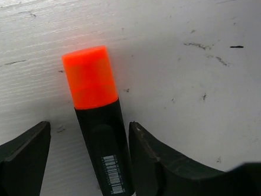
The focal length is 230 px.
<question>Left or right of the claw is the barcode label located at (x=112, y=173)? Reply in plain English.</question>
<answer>The barcode label located at (x=112, y=173)? right.</answer>
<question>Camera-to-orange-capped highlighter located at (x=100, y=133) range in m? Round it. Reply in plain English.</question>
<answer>Depth: 0.14 m.</answer>
